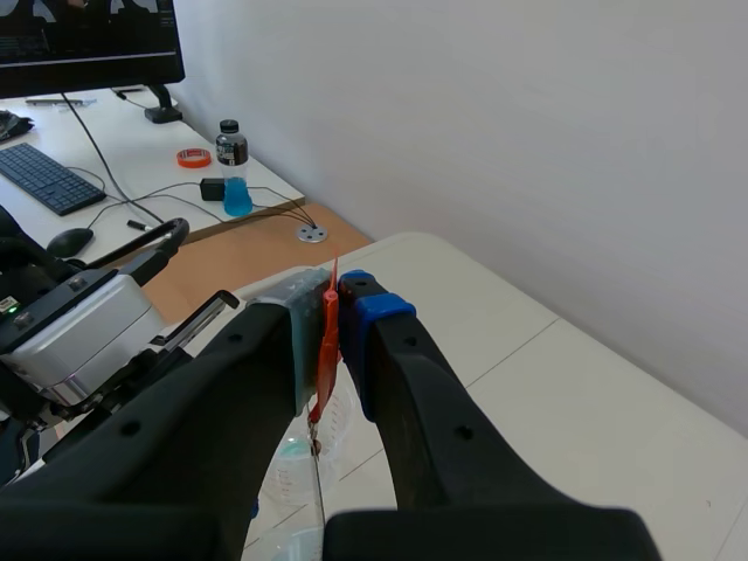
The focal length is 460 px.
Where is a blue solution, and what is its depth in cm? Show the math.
Position in the image: (237, 201)
Endpoints: (237, 177), (237, 216)
Span in the image = 216 - 177 = 39 px
Physical span ≈ 9.7 cm
Distance from the camera = focal length × physical span / span in the image = 460 × 9.7 / 39 = 114.4 cm
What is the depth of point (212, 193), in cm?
115.6
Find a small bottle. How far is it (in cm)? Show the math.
Position in the image: (231, 149)
Endpoints: (230, 120), (236, 216)
Span in the image = √((236 - 230)² + (216 - 120)²) = 96 px
Physical span ≈ 23.3 cm
Distance from the camera = focal length × physical span / span in the image = 460 × 23.3 / 96 = 111.6 cm
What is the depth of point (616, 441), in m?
0.474
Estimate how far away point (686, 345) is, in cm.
63.3
